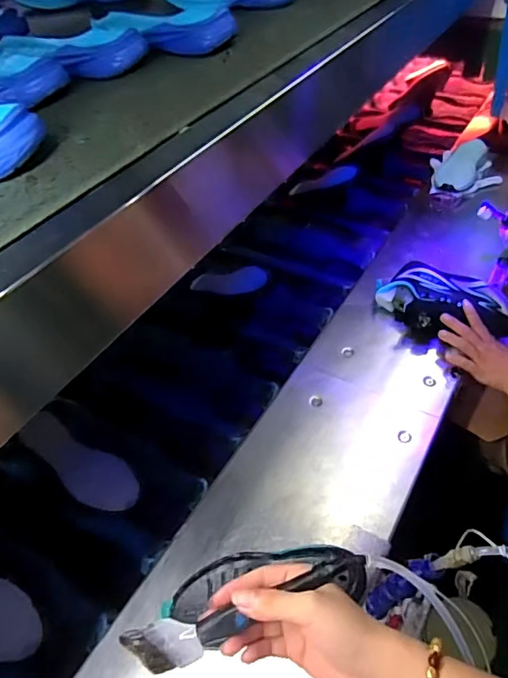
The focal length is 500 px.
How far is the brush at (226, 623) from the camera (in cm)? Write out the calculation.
Opposite edges: (135, 657), (365, 572)
Physical size across the view: about 17.6 cm
Apparent size = sqrt((365 - 135)^2 + (657 - 572)^2) = 245 px
Depth = focal length * physical size / apparent size = 500 * 17.6 / 245 = 35.9 cm
